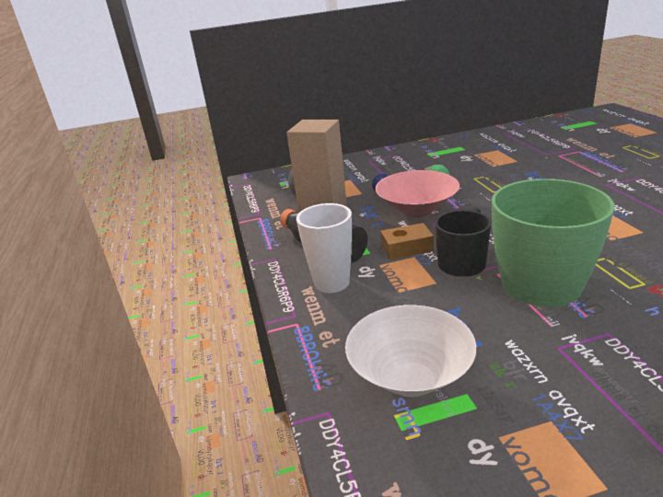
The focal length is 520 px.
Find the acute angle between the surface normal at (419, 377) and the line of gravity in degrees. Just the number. 0
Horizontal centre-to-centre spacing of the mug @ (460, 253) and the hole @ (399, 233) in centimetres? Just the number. 9.4
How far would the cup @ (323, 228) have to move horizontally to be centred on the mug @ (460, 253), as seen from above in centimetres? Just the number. 17.9
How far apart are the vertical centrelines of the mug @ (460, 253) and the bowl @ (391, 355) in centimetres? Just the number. 23.2
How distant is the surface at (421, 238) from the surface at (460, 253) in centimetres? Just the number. 8.0
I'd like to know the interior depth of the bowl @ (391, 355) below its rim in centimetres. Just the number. 4.6
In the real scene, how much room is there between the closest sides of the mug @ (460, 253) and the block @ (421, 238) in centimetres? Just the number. 1.7
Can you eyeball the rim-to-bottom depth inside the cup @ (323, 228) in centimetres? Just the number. 9.6
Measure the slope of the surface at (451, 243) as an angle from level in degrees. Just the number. 87
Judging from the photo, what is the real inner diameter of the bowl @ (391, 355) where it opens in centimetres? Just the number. 12.3
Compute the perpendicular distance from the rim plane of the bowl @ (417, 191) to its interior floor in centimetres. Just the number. 3.7
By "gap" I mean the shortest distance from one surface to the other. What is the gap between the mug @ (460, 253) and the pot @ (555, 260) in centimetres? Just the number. 1.0
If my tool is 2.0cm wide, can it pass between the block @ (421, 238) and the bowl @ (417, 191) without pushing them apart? yes
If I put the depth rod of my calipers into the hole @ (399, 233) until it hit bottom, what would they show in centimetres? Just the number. 1.0
